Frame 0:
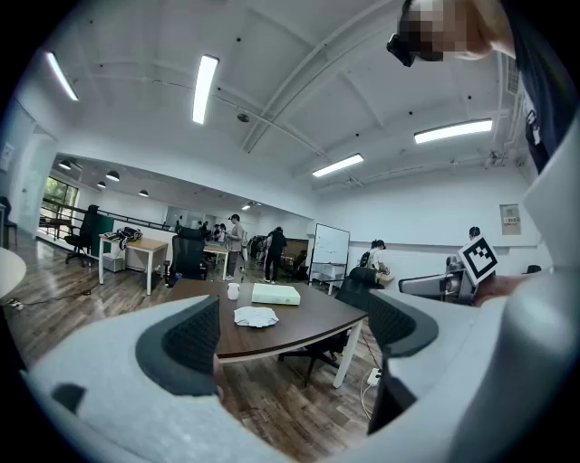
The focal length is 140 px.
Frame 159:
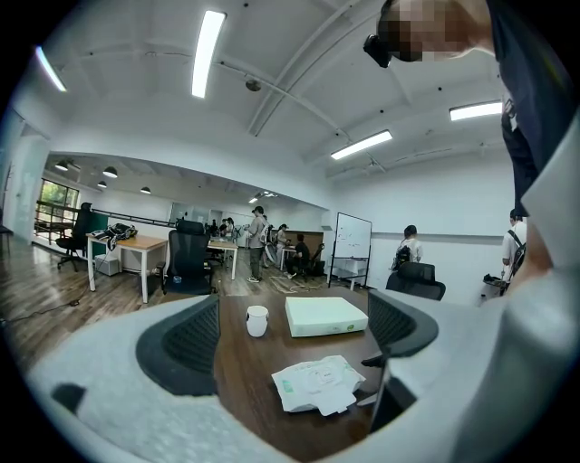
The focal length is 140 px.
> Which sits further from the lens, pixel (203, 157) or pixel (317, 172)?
Pixel (317, 172).
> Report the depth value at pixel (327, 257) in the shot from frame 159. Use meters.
4.05 m.
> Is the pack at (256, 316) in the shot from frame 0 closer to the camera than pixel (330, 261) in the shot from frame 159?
Yes.
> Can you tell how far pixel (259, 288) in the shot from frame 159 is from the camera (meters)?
2.57 m.
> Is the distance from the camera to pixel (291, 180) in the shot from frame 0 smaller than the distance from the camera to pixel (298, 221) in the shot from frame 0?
Yes.
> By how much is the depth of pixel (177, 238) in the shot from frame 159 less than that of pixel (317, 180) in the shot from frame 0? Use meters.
2.96 m.
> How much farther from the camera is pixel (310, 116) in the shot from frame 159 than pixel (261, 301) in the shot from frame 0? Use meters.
1.40 m.
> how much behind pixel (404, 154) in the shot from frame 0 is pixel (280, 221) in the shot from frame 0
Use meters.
3.58 m.
